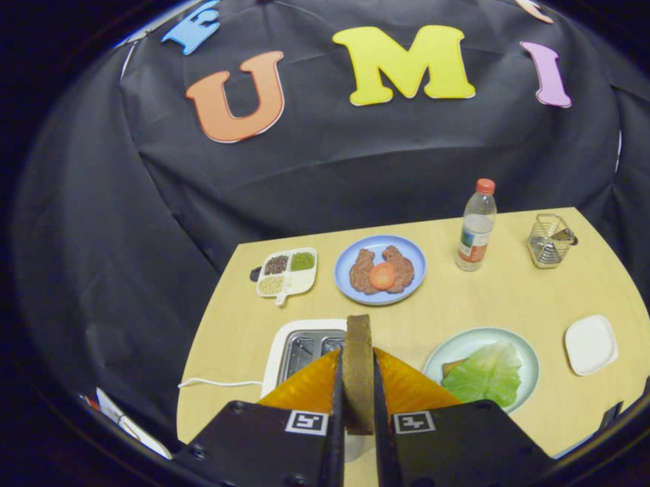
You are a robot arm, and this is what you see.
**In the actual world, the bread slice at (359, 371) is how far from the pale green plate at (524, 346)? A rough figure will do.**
37 centimeters

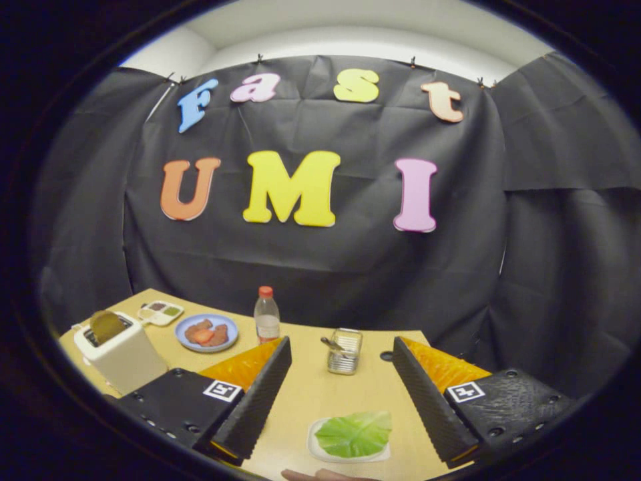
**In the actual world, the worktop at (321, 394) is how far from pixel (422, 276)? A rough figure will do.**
60 centimeters

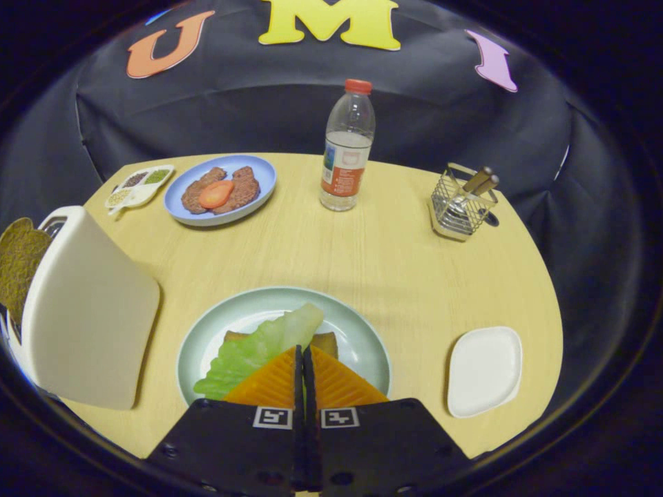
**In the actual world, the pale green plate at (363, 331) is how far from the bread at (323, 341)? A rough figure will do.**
4 centimeters

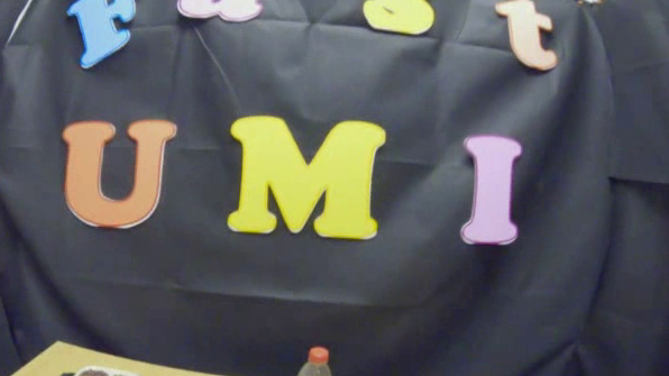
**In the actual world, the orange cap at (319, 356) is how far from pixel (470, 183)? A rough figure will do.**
59 centimeters

